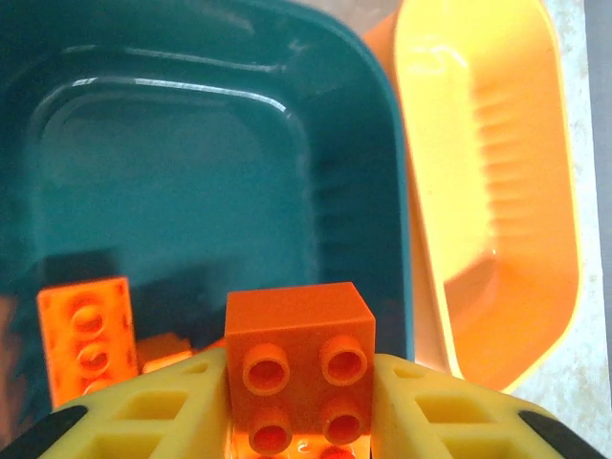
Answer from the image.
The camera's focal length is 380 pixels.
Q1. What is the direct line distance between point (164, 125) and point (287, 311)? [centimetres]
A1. Best guess: 12.9 centimetres.

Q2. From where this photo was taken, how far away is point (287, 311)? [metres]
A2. Close to 0.087 metres.

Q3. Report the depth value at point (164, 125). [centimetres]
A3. That's 17.7 centimetres.

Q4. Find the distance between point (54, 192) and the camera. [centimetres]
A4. It's roughly 15.4 centimetres from the lens.

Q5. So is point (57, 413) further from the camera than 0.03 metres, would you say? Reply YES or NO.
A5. YES.

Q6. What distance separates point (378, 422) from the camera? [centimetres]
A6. Its depth is about 8.1 centimetres.

